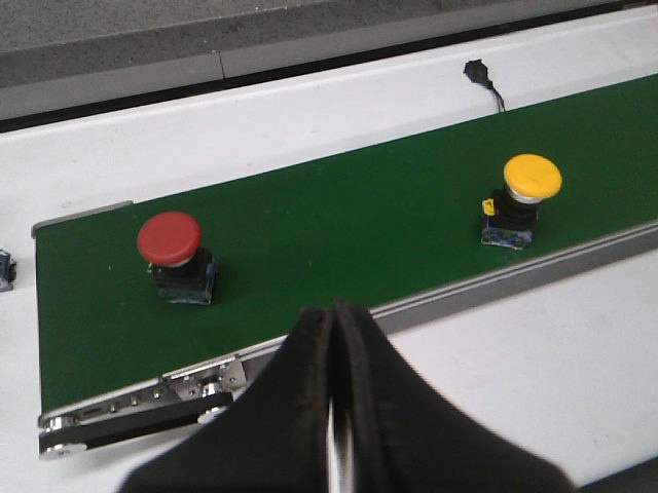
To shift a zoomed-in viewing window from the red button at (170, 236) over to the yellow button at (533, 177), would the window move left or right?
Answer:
right
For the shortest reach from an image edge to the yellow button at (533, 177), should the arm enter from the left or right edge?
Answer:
right
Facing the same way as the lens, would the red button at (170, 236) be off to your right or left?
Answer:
left
